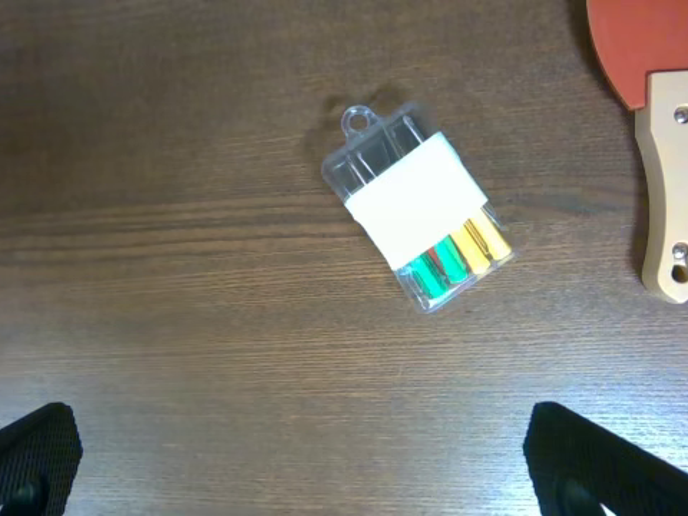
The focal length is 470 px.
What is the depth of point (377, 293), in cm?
30.2
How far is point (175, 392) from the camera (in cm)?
32.5
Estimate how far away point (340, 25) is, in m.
0.31
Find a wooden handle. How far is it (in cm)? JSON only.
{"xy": [677, 119], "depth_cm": 26.2}
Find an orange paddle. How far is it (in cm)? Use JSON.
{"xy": [677, 45], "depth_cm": 26.1}
